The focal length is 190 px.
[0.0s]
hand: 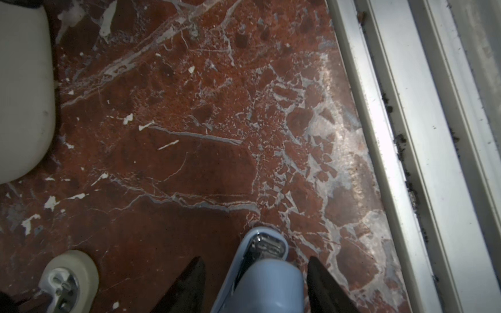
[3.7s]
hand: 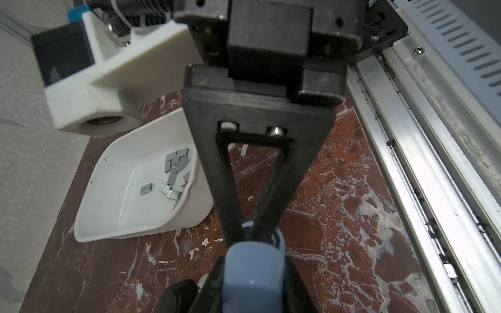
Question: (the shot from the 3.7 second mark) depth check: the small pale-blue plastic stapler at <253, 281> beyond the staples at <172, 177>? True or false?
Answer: false

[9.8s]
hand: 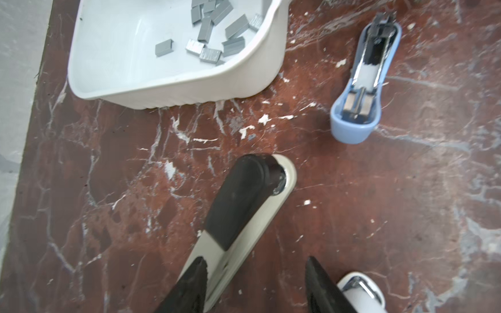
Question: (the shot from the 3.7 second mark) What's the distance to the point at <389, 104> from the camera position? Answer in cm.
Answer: 21.0 cm

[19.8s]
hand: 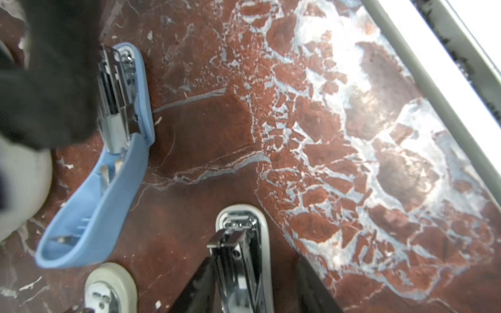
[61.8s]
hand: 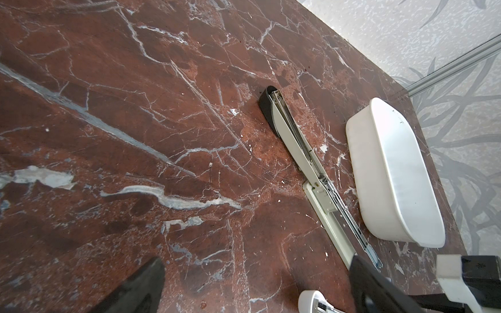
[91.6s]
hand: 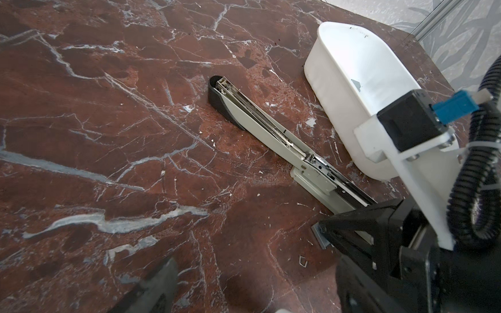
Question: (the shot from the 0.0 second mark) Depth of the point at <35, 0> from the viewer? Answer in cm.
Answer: 9.6 cm

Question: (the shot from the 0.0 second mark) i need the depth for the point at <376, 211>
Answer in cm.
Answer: 10.9 cm

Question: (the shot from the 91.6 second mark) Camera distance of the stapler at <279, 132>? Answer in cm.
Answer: 22.3 cm

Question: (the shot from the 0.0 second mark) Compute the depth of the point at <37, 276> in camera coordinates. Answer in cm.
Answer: 14.2 cm

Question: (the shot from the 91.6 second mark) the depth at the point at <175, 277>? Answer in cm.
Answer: 9.6 cm

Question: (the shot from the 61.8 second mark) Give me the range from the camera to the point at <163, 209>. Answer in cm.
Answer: 17.7 cm

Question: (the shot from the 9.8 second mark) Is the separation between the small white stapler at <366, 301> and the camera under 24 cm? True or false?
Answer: true

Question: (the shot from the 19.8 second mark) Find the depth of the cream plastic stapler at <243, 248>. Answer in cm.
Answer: 8.5 cm

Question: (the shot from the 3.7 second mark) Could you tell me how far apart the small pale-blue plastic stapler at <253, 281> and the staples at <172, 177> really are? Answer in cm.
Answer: 29.3 cm

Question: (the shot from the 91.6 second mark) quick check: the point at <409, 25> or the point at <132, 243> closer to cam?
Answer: the point at <132, 243>

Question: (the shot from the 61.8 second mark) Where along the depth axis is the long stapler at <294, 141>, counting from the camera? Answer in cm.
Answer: 26.3 cm

